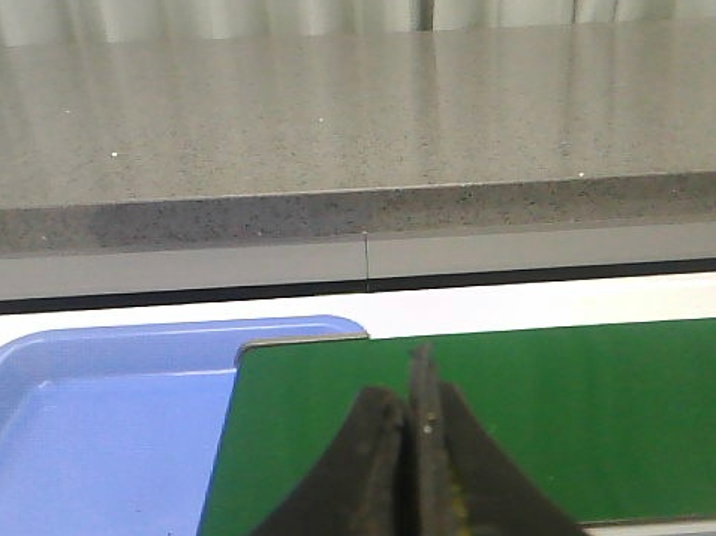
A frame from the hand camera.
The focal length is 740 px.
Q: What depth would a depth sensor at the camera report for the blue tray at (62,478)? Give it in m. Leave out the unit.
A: 0.440
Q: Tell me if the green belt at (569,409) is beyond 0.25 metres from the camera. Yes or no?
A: yes
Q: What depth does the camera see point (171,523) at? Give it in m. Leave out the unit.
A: 0.406
